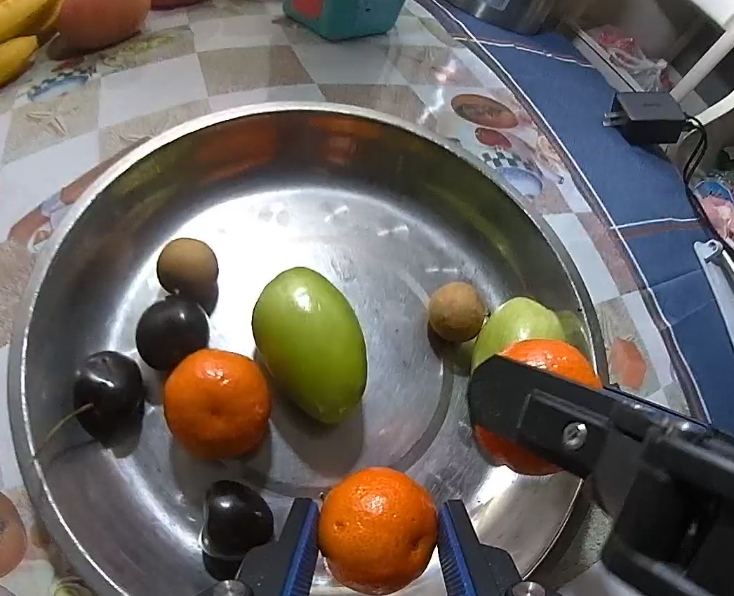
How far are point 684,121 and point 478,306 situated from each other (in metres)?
0.344

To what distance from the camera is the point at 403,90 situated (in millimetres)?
273

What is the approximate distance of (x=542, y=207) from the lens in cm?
25.1

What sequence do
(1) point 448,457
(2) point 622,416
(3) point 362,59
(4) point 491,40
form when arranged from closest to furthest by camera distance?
(2) point 622,416 → (1) point 448,457 → (3) point 362,59 → (4) point 491,40

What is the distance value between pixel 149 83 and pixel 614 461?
0.989 ft

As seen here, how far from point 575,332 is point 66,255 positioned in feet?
0.707

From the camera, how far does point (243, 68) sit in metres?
0.251

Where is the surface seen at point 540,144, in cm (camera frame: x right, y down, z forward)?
(12.2, -11.7, 28.2)

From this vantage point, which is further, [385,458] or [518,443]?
[385,458]

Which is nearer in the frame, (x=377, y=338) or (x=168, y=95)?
(x=377, y=338)

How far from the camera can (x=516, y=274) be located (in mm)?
202

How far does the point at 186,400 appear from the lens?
0.123 m

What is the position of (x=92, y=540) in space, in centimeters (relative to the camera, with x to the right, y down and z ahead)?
(-8.7, 6.9, 9.8)

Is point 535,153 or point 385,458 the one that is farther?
point 535,153

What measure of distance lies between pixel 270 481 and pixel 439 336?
0.096 m

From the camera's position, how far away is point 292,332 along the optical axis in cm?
14.0

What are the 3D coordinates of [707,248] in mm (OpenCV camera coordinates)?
(298, -64, 296)

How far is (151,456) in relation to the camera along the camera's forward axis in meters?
0.138

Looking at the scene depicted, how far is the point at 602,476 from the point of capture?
0.061m

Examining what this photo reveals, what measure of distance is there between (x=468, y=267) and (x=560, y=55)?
373mm

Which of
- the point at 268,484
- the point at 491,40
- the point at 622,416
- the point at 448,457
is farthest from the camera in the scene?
the point at 491,40

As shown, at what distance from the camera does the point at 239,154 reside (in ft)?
0.629
